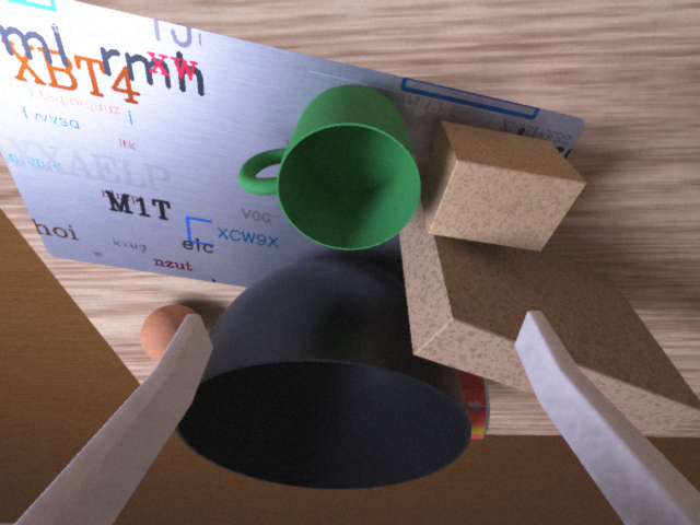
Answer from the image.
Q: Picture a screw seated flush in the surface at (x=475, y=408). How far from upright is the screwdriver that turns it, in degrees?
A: 45
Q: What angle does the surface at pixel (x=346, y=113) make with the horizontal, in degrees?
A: 89
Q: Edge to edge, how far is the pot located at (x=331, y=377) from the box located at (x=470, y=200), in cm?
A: 6.0
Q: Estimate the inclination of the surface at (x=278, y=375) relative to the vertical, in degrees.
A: 23
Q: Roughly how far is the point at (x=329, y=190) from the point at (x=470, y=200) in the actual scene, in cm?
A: 10.3
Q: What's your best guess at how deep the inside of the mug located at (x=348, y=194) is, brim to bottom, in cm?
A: 6.5
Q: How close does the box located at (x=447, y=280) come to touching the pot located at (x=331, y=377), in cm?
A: 2.1
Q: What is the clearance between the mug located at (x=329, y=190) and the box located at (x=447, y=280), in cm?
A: 2.5
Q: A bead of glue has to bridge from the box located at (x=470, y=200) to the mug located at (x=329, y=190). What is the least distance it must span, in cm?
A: 1.6
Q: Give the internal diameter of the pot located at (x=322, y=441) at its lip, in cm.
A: 22.1
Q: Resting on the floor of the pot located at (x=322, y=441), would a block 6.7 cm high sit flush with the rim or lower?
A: Yep.
